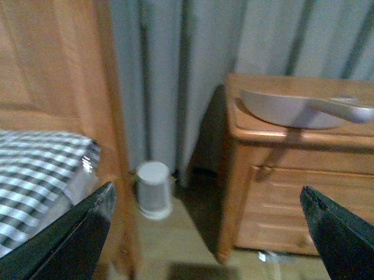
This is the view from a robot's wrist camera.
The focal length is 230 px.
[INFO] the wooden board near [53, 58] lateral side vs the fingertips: left
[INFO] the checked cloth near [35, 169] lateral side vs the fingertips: left
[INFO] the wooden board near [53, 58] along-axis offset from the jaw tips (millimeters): 301
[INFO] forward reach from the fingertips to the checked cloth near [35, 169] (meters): 0.180
